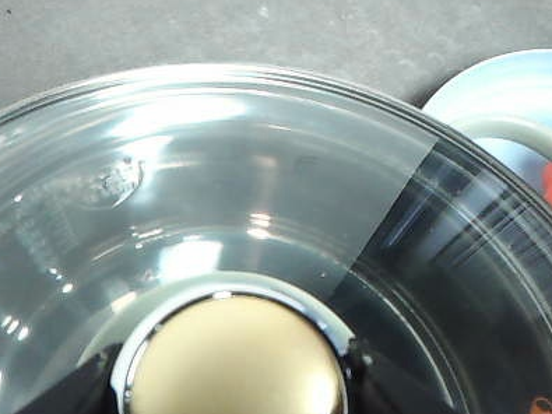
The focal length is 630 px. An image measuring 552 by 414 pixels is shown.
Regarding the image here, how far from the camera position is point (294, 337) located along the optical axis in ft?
0.351

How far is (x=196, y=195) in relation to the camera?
0.211 metres

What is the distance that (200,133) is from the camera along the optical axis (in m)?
0.205

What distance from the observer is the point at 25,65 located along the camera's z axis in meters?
0.368

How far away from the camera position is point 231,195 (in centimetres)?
21.2

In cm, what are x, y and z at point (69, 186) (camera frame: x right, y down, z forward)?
(-6.6, -0.7, 20.0)

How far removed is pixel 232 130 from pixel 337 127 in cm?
3.4

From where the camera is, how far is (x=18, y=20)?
0.382 m

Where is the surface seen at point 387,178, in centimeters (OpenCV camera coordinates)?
(3.6, -0.9, 21.0)

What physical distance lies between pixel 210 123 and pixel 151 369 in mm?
114

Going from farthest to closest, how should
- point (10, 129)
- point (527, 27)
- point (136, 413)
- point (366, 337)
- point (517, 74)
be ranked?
point (527, 27), point (517, 74), point (366, 337), point (10, 129), point (136, 413)

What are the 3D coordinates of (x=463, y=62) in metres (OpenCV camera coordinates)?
(0.113, -0.088, 0.401)

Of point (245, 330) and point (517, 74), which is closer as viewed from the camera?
point (245, 330)

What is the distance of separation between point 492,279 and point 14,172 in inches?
5.96

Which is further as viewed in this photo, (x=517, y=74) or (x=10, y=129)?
(x=517, y=74)

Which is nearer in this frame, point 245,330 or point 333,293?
point 245,330

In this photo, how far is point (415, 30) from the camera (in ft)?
1.338

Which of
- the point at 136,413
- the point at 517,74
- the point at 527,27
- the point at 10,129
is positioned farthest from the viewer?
the point at 527,27

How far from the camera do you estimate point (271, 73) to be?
0.205 m

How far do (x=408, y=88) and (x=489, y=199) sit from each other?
0.198m

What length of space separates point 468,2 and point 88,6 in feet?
0.786

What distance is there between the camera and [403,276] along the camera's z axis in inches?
8.34

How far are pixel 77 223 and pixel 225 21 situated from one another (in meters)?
0.228
